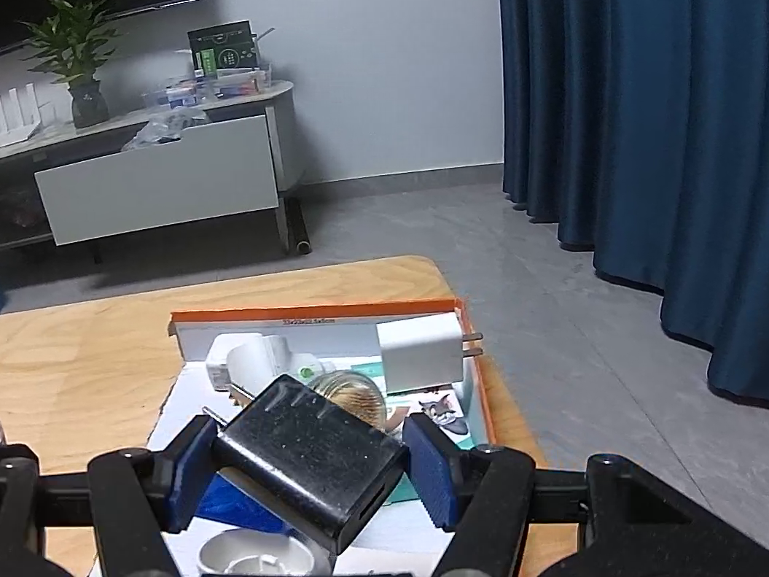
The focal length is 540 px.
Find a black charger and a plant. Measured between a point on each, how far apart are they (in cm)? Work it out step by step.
Black charger: pixel (309, 461), depth ≈ 12.7 cm
Plant: pixel (70, 39), depth ≈ 126.1 cm
Offset in the image plane ≈ 99.4 cm
Depth offset = 126.1 − 12.7 = 113.4 cm
Total distance = √(offset in the image plane² + depth offset²) = √(99.4² + 113.4²) = 150.8 cm
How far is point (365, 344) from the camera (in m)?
0.405
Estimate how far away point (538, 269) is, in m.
1.276
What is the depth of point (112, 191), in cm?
126.1
